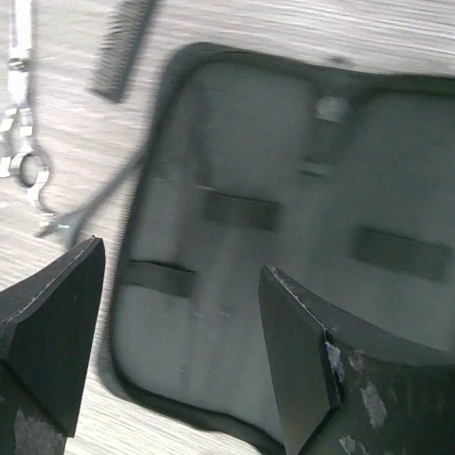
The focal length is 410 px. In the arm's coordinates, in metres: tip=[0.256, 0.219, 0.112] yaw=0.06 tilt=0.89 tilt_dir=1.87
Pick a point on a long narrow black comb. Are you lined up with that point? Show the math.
Long narrow black comb: pixel (115, 49)
Spot straight below the gripper: (221, 255)
Error right in the image ≈ -0.067 m
Error up in the image ≈ 0.125 m
Image right, in the arm's axes = (cos(yaw), sin(yaw)) = (cos(0.06), sin(0.06)) = (0.998, 0.060)
Image up, in the arm's axes = (-sin(yaw), cos(yaw)) = (-0.060, 0.998)
Move = error right · image right + error up · image up = -0.067 · (0.998, 0.060) + 0.125 · (-0.060, 0.998) = (-0.074, 0.121) m
Goal = tip + move = (0.256, 0.219) + (-0.074, 0.121) = (0.182, 0.340) m
Distance to move = √((-0.074)² + 0.121²) = 0.142 m
Lined up (within 0.02 m)? 0.142 ≥ 0.02, so no
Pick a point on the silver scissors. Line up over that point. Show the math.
Silver scissors: pixel (1, 165)
Spot straight below the gripper: (221, 255)
Error right in the image ≈ -0.152 m
Error up in the image ≈ 0.057 m
Image right, in the arm's axes = (cos(yaw), sin(yaw)) = (cos(0.06), sin(0.06)) = (0.998, 0.060)
Image up, in the arm's axes = (-sin(yaw), cos(yaw)) = (-0.060, 0.998)
Move = error right · image right + error up · image up = -0.152 · (0.998, 0.060) + 0.057 · (-0.060, 0.998) = (-0.155, 0.048) m
Goal = tip + move = (0.256, 0.219) + (-0.155, 0.048) = (0.101, 0.267) m
Distance to move = √((-0.155)² + 0.048²) = 0.162 m
Already lined up (within 0.02 m)? 0.162 ≥ 0.02, so no
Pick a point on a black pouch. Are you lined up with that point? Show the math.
Black pouch: pixel (353, 177)
Spot straight below the gripper: (221, 255)
Error right in the image ≈ 0.070 m
Error up in the image ≈ 0.043 m
Image right, in the arm's axes = (cos(yaw), sin(yaw)) = (cos(0.06), sin(0.06)) = (0.998, 0.060)
Image up, in the arm's axes = (-sin(yaw), cos(yaw)) = (-0.060, 0.998)
Move = error right · image right + error up · image up = 0.070 · (0.998, 0.060) + 0.043 · (-0.060, 0.998) = (0.067, 0.047) m
Goal = tip + move = (0.256, 0.219) + (0.067, 0.047) = (0.323, 0.266) m
Distance to move = √(0.067² + 0.047²) = 0.082 m
Lined up (within 0.02 m)? 0.082 ≥ 0.02, so no
